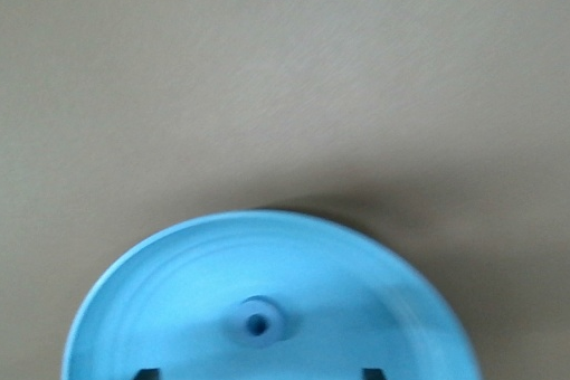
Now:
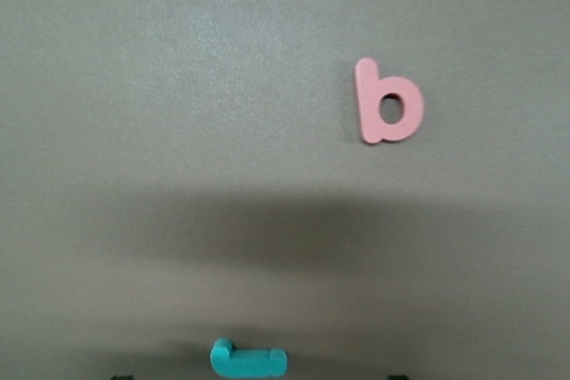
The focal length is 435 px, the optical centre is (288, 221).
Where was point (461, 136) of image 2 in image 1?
out of view
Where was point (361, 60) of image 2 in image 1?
out of view
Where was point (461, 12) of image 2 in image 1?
out of view
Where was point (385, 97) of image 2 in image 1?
out of view
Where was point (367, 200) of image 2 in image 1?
out of view
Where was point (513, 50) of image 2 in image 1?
out of view
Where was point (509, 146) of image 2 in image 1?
out of view
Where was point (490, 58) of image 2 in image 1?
out of view
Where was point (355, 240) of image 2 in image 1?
out of view
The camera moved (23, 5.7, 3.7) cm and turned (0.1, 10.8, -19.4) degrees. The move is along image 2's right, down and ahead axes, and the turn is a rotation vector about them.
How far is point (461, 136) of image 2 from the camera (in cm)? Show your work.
Match in image 1: out of view, so can't triangulate
Depth ≈ 17.6 cm
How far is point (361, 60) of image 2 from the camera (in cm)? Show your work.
Match in image 1: out of view, so can't triangulate
Depth ≈ 16.4 cm
